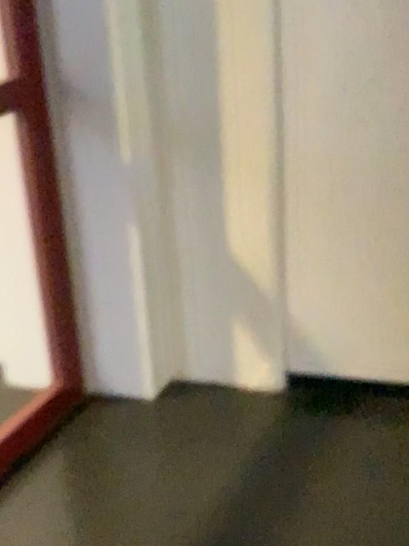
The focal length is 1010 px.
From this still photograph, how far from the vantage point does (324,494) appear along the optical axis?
9.25 feet

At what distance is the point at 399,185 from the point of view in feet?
9.98

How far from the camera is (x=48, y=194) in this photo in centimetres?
319

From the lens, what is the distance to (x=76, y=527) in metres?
2.72

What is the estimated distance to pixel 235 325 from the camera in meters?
3.37

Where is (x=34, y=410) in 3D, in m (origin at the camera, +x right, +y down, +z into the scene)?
(-0.55, 0.45, 3.24)

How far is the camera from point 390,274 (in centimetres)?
314

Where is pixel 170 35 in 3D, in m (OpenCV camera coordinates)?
(-0.11, -0.71, 3.13)

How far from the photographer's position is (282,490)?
2.86 meters

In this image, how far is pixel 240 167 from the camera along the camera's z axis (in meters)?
3.18

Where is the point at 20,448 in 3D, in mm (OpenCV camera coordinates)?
(-575, 544, 3098)

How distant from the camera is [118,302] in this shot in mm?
3370
